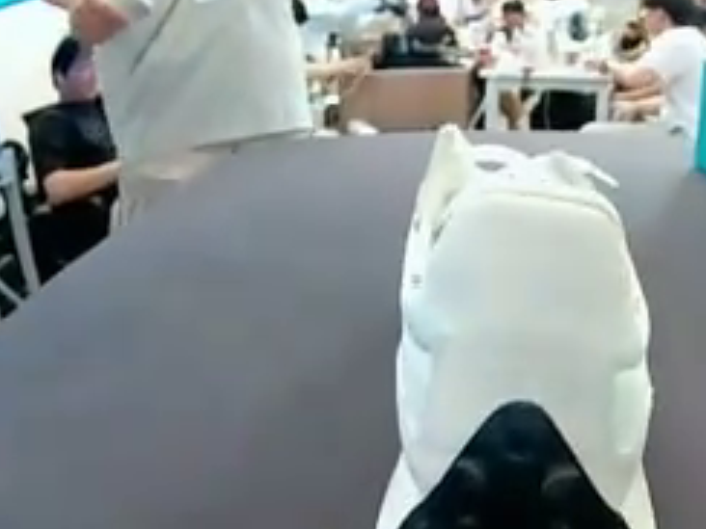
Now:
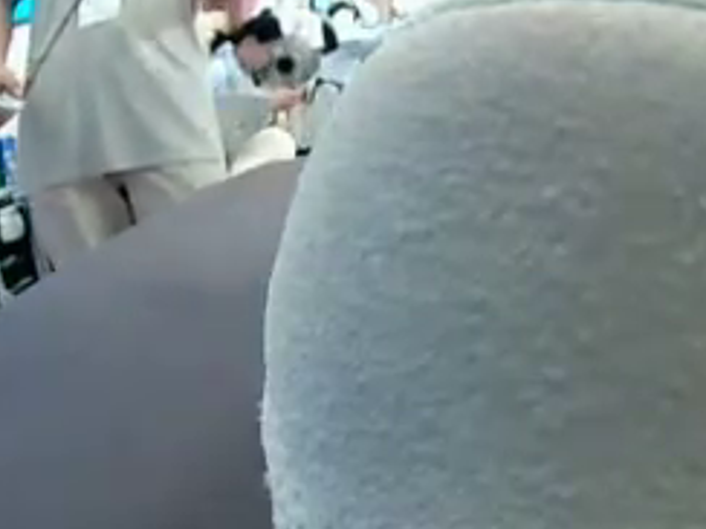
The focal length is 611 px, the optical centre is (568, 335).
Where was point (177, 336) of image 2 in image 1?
[223, 311]
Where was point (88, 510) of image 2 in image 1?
[187, 447]
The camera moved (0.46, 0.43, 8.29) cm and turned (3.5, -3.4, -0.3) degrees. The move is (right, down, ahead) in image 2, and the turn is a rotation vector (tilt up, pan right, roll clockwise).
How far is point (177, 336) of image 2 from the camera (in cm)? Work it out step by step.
Same point in image 1: (223, 311)
Lens distortion: too large to triangulate
Depth by eye: about 26.4 cm
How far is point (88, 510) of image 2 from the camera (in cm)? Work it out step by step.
Same point in image 1: (187, 447)
Lens distortion: too large to triangulate
Depth by eye: about 14.7 cm
